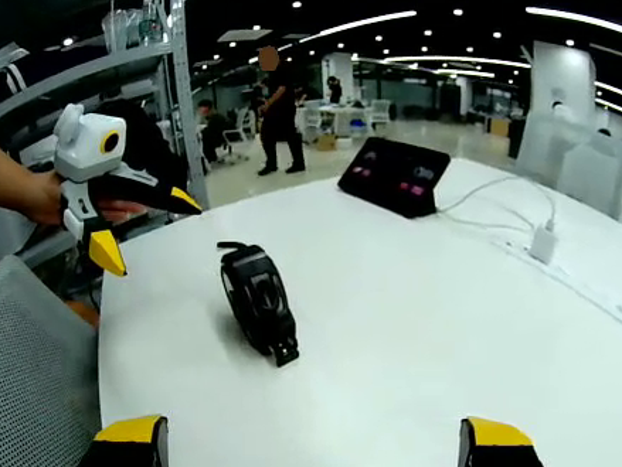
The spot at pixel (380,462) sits 0.157 meters from the camera.
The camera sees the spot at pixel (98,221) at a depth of 0.218 meters.
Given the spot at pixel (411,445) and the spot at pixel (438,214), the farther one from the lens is the spot at pixel (438,214).
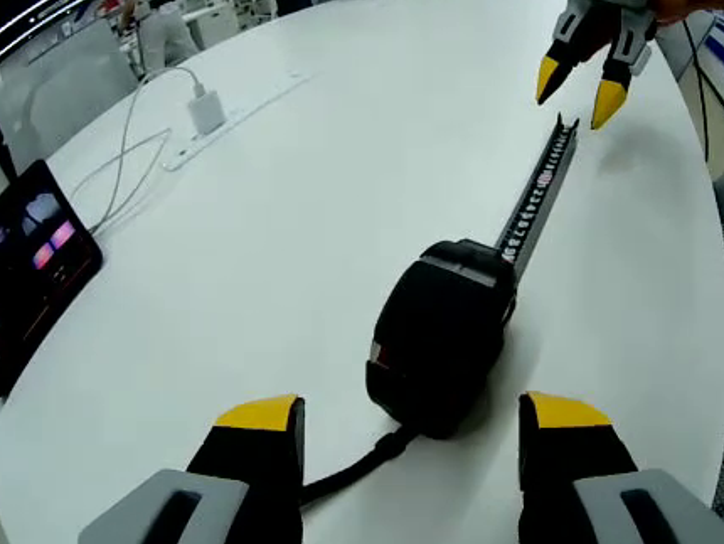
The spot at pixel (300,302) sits 0.238 meters from the camera.
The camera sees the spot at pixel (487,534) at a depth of 0.130 meters.
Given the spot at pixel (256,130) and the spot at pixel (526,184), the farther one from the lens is the spot at pixel (256,130).
